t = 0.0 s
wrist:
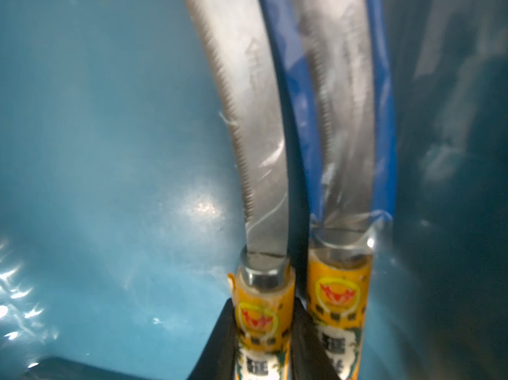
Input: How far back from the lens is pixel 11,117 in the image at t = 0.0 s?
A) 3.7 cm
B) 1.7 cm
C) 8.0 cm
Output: C) 8.0 cm
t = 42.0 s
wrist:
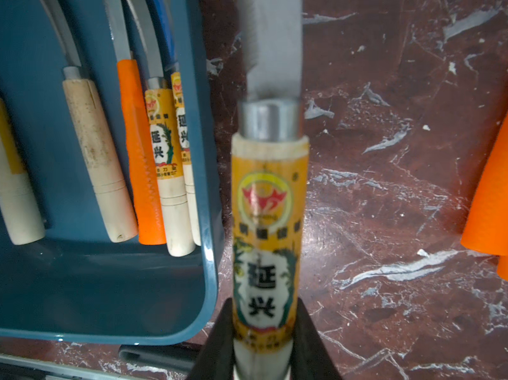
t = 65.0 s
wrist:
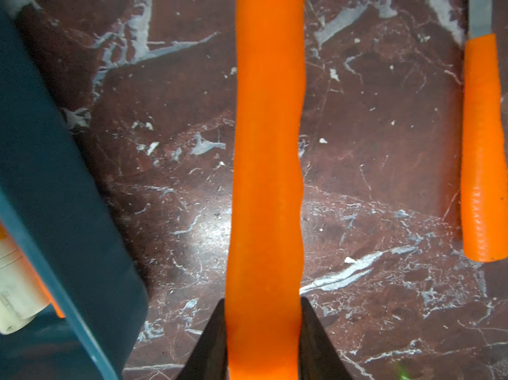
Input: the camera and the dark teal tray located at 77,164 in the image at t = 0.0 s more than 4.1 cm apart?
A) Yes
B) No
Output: A) Yes
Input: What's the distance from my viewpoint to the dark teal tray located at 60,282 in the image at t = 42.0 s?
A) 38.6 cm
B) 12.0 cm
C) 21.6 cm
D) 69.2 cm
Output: C) 21.6 cm
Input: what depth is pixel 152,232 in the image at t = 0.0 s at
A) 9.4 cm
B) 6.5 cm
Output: A) 9.4 cm
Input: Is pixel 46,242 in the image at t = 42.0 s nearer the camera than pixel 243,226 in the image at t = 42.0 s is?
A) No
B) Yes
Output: A) No
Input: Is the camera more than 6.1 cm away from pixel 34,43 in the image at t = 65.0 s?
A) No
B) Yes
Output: B) Yes
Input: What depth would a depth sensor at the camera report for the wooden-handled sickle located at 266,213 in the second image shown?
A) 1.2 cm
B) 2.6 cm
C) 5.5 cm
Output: C) 5.5 cm
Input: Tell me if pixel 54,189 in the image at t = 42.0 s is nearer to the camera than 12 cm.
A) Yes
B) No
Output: B) No
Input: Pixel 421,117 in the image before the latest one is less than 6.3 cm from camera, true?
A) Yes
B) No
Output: B) No
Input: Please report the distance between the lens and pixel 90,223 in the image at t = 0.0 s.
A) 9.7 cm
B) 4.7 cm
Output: A) 9.7 cm
